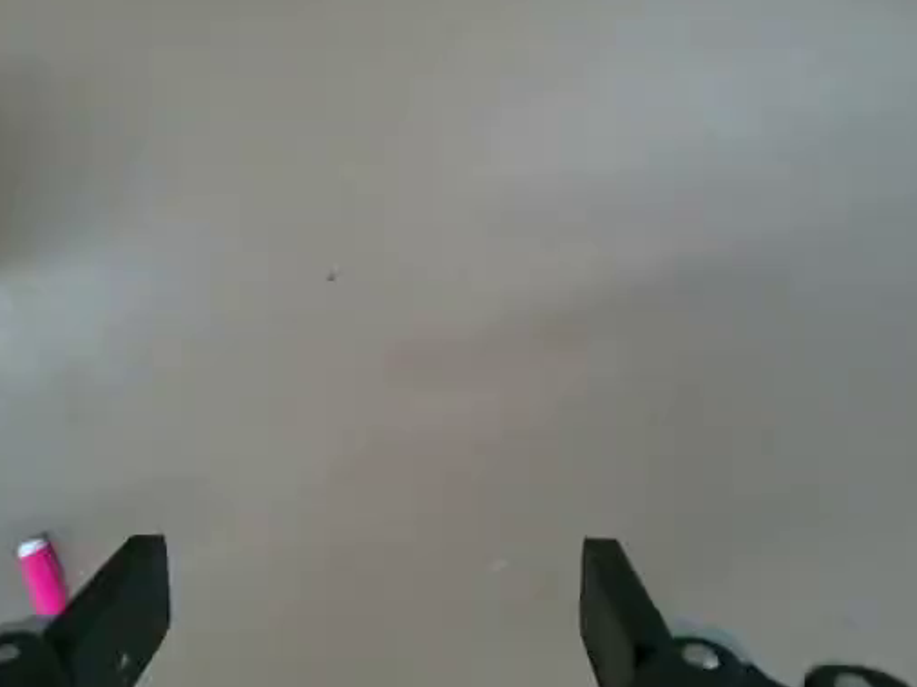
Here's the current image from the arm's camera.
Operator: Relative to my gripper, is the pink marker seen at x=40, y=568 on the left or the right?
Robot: Left.
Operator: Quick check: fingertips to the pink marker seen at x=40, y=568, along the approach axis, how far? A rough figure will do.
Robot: 255 mm.
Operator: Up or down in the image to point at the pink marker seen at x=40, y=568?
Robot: Down.
